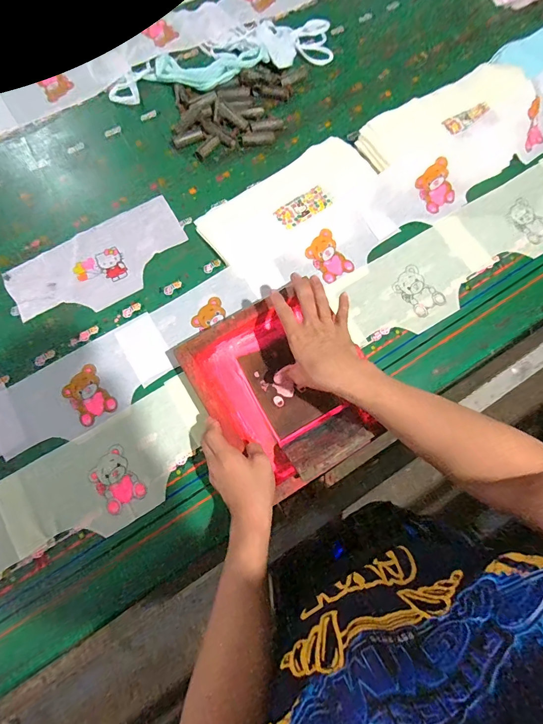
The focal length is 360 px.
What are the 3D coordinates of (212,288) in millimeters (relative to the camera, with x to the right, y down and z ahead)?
(-99, -124, 607)

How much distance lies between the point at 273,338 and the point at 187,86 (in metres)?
0.534

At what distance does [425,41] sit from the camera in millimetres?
767

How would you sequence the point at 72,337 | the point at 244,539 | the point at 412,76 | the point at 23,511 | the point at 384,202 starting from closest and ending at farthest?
the point at 244,539 → the point at 23,511 → the point at 72,337 → the point at 384,202 → the point at 412,76

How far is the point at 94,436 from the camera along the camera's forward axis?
54.5 centimetres

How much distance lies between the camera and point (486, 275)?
2.058 feet

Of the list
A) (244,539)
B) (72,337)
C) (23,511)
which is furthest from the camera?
(72,337)

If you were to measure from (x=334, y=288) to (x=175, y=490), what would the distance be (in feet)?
1.324

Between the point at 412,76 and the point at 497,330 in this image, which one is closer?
the point at 497,330

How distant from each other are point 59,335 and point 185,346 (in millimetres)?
225

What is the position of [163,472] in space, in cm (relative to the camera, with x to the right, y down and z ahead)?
(-15.9, 16.3, 53.1)

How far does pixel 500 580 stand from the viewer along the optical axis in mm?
302

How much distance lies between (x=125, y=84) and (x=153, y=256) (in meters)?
0.383

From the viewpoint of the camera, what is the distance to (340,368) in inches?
17.28

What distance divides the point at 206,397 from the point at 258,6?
858 mm

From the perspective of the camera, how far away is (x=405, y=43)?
0.764 metres

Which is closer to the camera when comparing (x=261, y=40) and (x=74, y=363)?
(x=74, y=363)

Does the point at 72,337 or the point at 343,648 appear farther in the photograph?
the point at 72,337

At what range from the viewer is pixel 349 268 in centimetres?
62.2

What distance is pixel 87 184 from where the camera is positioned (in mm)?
664

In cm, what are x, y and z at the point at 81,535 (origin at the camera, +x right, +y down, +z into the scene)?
(-27.0, 24.6, 51.3)

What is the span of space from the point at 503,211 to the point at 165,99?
2.199 feet

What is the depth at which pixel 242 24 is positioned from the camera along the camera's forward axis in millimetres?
756
